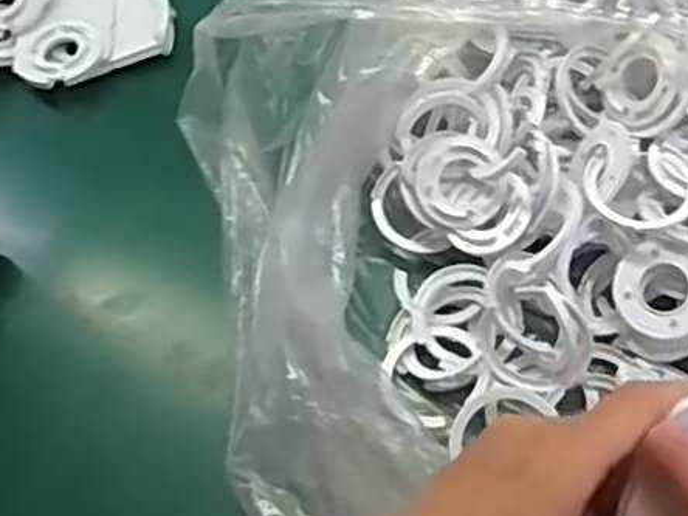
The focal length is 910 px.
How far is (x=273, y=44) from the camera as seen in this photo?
19.64 inches

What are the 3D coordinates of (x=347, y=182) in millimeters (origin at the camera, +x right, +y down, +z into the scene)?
(3, -37, 442)

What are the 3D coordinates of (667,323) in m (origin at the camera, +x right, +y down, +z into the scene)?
(0.144, 0.029, 0.394)

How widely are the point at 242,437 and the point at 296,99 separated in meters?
0.176

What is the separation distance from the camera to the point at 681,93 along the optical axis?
15.73 inches

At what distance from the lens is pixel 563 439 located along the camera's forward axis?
30.6cm

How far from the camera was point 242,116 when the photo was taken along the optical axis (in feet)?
1.642

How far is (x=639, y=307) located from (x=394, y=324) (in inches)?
4.62

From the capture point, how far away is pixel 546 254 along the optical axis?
0.398 metres

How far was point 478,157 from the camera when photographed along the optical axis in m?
0.431

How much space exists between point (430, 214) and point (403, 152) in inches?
1.35

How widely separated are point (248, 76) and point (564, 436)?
0.924ft

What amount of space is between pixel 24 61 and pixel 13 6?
0.041 m

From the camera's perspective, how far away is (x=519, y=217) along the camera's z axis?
42.3cm

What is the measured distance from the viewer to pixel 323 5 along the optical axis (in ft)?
1.423

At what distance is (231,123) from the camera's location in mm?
501

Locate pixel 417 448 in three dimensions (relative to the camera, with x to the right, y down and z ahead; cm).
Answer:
(3.3, 8.1, 39.5)
